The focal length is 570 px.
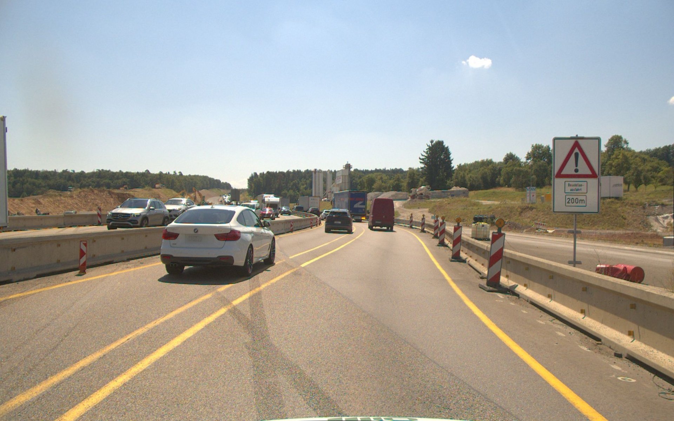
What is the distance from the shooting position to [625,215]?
7445 cm

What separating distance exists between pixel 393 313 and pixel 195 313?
9.45 feet

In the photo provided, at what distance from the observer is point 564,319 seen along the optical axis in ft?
28.8

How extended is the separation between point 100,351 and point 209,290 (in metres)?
4.47

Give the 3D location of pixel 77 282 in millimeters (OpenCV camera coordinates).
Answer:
(-5034, 1356, 10745)

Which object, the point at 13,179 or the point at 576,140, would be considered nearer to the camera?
the point at 13,179

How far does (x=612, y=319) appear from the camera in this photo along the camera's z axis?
7252 mm

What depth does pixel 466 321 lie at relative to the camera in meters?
8.16

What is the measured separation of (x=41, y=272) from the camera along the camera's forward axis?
1134 centimetres

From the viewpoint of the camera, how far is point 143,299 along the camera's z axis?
899cm

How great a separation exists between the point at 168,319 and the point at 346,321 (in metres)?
2.38

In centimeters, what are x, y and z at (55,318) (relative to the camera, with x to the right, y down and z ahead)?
(-373, 138, 738)

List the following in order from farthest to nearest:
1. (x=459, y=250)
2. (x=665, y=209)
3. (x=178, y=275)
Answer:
1. (x=665, y=209)
2. (x=459, y=250)
3. (x=178, y=275)

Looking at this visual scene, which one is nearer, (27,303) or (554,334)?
(554,334)

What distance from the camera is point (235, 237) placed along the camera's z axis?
11231 millimetres

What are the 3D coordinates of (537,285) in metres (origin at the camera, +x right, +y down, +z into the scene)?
(3.60, 1.37, 10.49)

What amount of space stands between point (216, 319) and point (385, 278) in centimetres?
606

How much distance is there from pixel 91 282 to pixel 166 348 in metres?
5.66

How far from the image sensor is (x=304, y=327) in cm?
724

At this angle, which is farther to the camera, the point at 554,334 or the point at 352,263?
the point at 352,263

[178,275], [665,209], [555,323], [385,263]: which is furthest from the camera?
[665,209]

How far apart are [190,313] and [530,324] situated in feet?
15.8

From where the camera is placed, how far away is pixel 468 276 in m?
14.5
